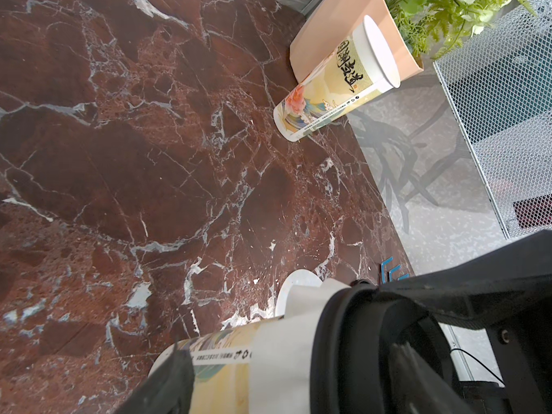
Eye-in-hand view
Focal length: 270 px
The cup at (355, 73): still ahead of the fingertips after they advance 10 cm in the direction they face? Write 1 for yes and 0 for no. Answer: 1
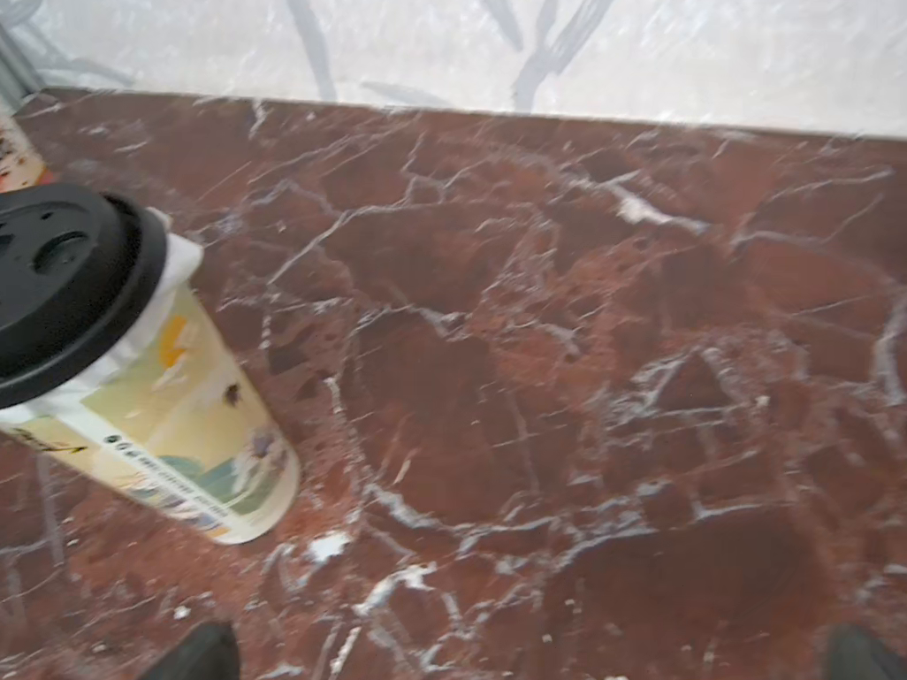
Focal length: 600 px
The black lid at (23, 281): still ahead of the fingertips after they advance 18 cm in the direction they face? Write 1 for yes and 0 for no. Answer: 0
